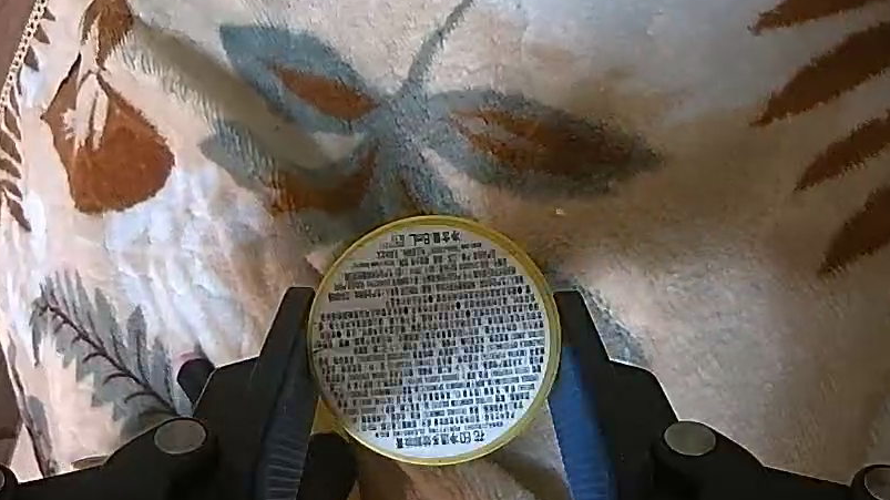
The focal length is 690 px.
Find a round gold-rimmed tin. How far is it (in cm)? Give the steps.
Position in the image: (432, 338)
Opposite edges: (395, 220), (474, 459)
Size in pixels = √((474 − 395)² + (459 − 220)²) = 252 px
Physical size ≈ 4.1 cm
Depth = focal length × physical size / size in pixels = 690 × 4.1 / 252 = 11.2 cm
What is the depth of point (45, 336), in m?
0.335
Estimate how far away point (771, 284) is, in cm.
12.9
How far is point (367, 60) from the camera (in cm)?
20.3
